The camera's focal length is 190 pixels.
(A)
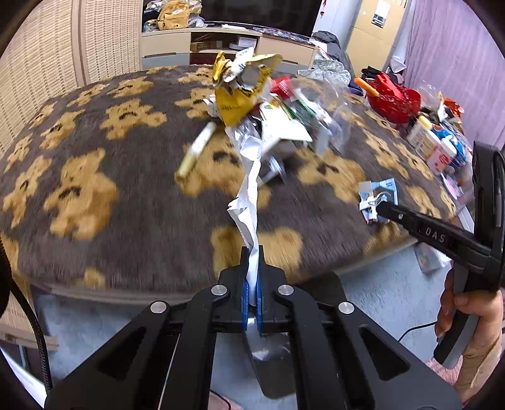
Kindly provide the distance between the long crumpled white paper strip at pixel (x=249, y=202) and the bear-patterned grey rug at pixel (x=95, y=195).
Best guess: 6.6 inches.

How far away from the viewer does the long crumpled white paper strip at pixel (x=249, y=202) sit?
Maybe 4.7 inches.

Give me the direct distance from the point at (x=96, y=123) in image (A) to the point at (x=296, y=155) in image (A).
That's roughly 12.7 inches.

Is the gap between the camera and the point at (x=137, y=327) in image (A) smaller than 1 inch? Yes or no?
no

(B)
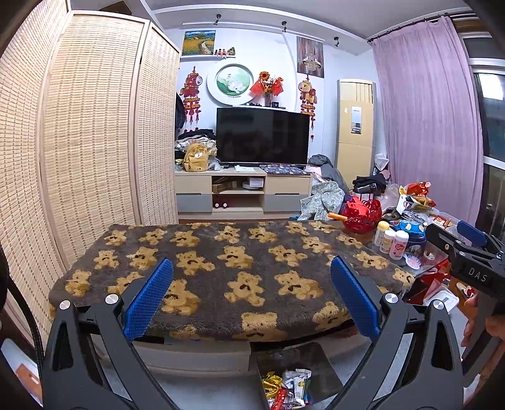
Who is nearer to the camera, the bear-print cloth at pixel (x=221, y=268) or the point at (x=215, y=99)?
The bear-print cloth at pixel (x=221, y=268) is the nearer one.

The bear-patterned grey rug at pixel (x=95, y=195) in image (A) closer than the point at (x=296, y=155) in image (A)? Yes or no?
yes

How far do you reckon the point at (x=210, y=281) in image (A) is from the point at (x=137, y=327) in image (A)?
Close to 3.6 inches.

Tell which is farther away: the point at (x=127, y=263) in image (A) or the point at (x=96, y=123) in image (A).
The point at (x=96, y=123) in image (A), by depth.

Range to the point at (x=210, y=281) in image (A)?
That's 5.6 inches.

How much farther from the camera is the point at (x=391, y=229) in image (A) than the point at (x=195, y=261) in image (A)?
Something like 2.2 inches.

